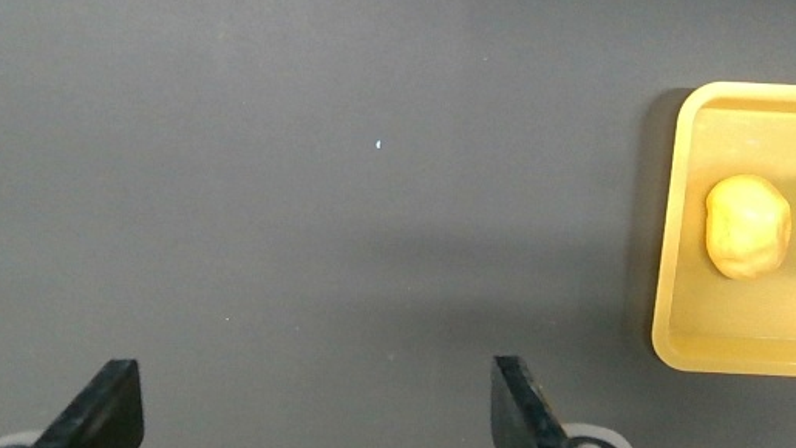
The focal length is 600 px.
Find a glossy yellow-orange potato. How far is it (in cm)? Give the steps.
Location: (747, 229)
Edge pixels: (748, 175), (748, 278)
Size in the image = 278 - 175 = 103 px
True size ≈ 9.0 cm
Distance from the camera = focal length × true size / size in the image = 600 × 9.0 / 103 = 52.4 cm
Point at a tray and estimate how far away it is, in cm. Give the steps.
Location: (778, 322)
Edge pixels: (747, 373), (760, 84)
Size in the image = √((760 - 747)² + (373 - 84)²) = 289 px
True size ≈ 26.6 cm
Distance from the camera = focal length × true size / size in the image = 600 × 26.6 / 289 = 55.2 cm
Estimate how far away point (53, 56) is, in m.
0.54
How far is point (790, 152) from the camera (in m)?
0.55
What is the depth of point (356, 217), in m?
0.56
